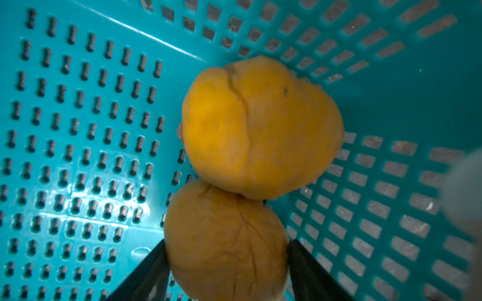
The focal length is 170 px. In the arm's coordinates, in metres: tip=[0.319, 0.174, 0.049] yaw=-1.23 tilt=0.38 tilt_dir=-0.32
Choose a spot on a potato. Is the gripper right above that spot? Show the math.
Potato: at (227, 229)
Where the gripper would land: (233, 246)
Gap right in the image ≈ -0.007 m
Gap up in the image ≈ 0.019 m
Image right, in the arm's axes = (cos(yaw), sin(yaw)) = (cos(-1.23), sin(-1.23)) = (0.334, -0.942)
Image up, in the arm's axes = (-sin(yaw), cos(yaw)) = (0.942, 0.334)
Move = gap right * image right + gap up * image up = -0.007 * (0.334, -0.942) + 0.019 * (0.942, 0.334) = (0.016, 0.013) m
Target = tip + move = (0.319, 0.174) + (0.016, 0.013) = (0.335, 0.187) m
Length of the move = sqrt(0.016^2 + 0.013^2) = 0.021 m
Lined up (within 0.02 m)? 0.021 >= 0.02, so no
